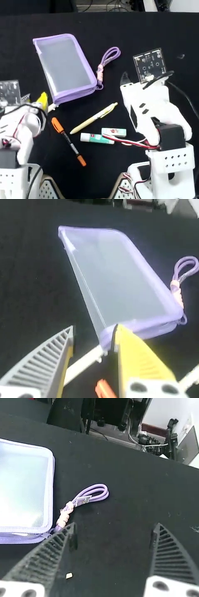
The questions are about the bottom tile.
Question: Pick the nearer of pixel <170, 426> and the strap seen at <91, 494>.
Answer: The strap seen at <91, 494>

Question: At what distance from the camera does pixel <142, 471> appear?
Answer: 41.0cm

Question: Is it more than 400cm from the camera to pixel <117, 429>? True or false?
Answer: False

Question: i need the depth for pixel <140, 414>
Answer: 191.5cm

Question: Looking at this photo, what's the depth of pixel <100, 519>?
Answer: 33.2cm

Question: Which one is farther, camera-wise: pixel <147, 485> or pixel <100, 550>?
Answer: Pixel <147, 485>

